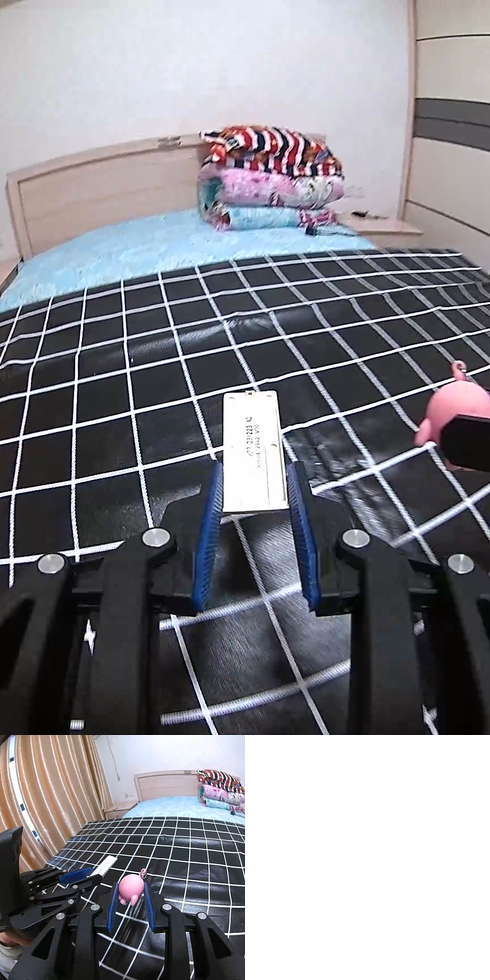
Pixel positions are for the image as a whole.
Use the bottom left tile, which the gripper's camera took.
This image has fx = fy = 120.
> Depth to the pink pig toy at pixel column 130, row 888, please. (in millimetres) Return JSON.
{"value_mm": 112}
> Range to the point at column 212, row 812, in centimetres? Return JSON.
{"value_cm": 90.3}
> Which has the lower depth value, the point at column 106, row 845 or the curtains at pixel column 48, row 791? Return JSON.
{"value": "point at column 106, row 845"}
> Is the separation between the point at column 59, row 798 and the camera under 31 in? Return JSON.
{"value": false}
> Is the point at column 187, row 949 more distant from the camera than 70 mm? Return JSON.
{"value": false}
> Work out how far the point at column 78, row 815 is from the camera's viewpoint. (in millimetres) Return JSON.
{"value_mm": 1515}
